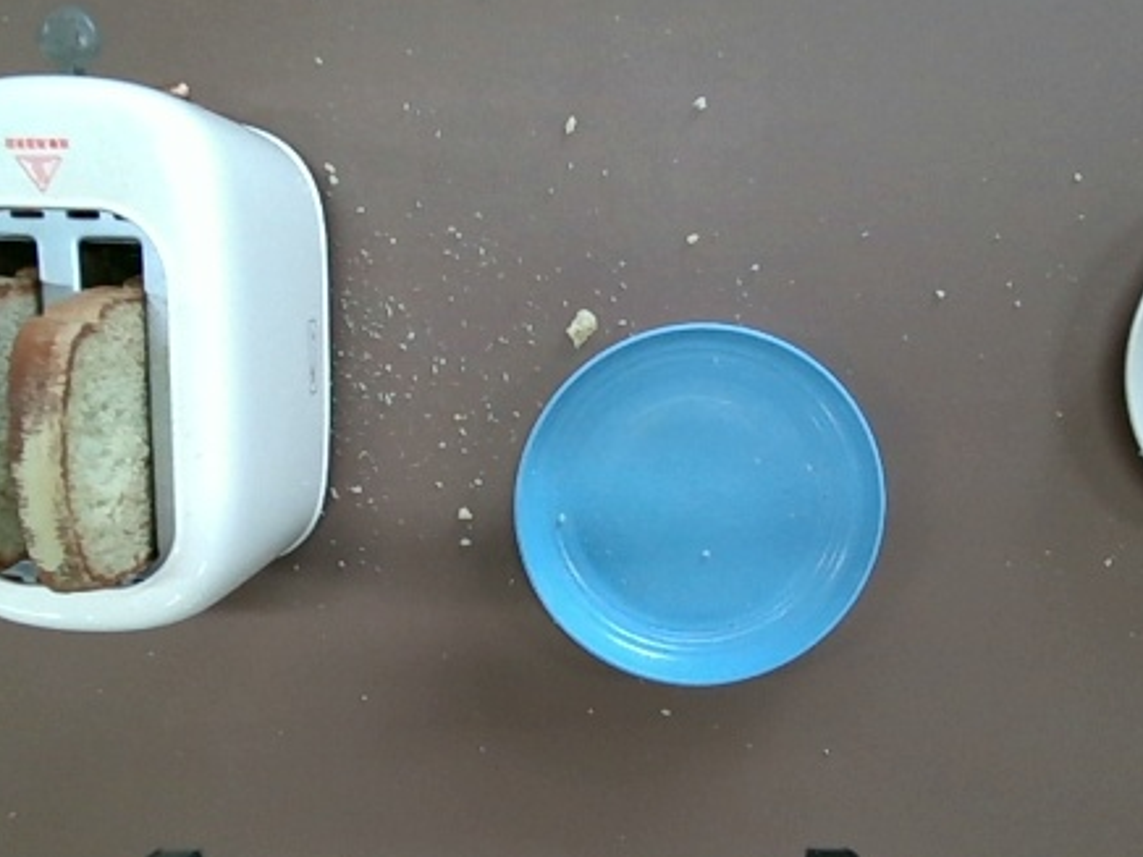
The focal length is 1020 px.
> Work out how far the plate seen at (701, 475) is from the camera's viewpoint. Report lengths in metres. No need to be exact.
0.56 metres
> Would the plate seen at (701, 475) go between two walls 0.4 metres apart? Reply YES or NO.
YES
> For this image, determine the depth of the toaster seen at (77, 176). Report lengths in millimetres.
382 millimetres
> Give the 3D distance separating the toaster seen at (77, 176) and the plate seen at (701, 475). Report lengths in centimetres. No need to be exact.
33 centimetres
